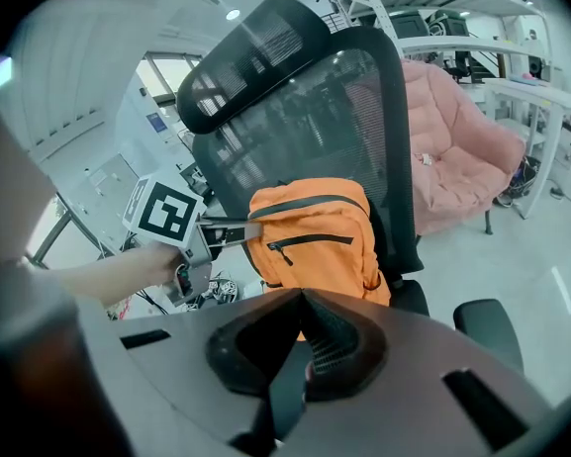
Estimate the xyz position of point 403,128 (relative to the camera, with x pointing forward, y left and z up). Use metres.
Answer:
(0.163, -0.185, 0.158)

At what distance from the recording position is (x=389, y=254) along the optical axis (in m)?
0.292

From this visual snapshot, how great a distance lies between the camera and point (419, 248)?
62.0cm

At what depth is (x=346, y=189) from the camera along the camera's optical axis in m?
0.222

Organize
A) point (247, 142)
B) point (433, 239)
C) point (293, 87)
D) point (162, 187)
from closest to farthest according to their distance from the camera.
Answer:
point (162, 187)
point (293, 87)
point (247, 142)
point (433, 239)

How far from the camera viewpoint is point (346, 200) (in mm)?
215

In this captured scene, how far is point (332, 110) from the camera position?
8.36 inches

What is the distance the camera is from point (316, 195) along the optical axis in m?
0.227

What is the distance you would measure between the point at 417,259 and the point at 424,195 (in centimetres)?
28.2

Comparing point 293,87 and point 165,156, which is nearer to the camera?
point 293,87

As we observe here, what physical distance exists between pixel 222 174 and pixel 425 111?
1.006m

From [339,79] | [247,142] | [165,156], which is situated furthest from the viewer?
[165,156]

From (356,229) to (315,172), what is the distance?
5.78 inches

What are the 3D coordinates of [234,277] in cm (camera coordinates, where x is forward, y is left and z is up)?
(140.5, 49.9, -47.6)

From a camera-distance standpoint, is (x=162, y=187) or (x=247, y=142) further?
(x=247, y=142)

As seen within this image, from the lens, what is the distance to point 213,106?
0.840 ft

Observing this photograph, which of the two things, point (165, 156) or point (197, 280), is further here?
point (165, 156)

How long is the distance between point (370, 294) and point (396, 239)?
0.407ft

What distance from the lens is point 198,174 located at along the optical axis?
97.12 inches

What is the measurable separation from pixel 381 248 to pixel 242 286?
123.6 centimetres

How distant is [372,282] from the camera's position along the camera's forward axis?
25.4 centimetres

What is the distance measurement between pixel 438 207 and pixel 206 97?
2.552ft

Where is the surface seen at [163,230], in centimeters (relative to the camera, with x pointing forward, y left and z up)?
(14.7, 13.8, -0.5)
